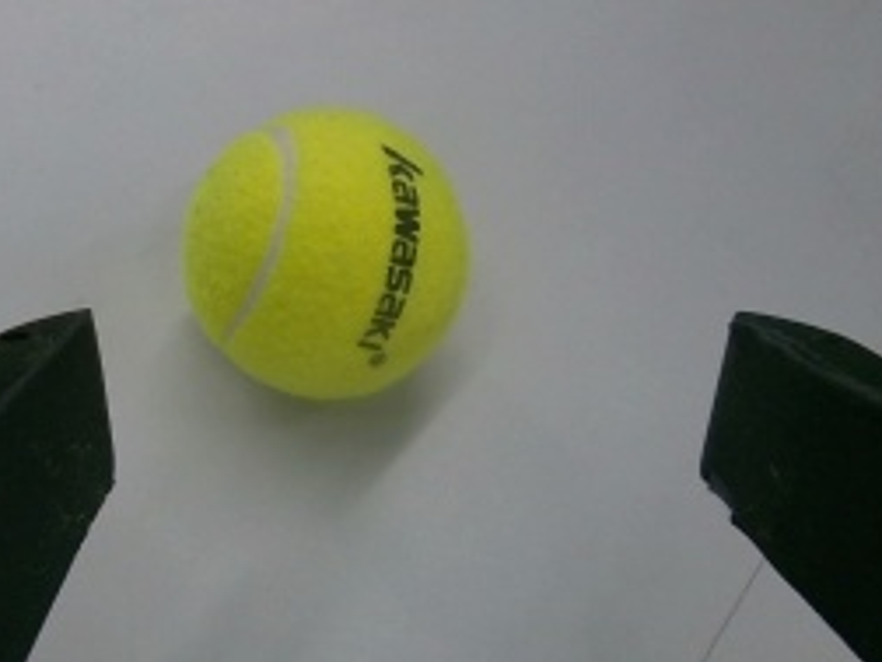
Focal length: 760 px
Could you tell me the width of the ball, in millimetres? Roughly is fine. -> 61 millimeters
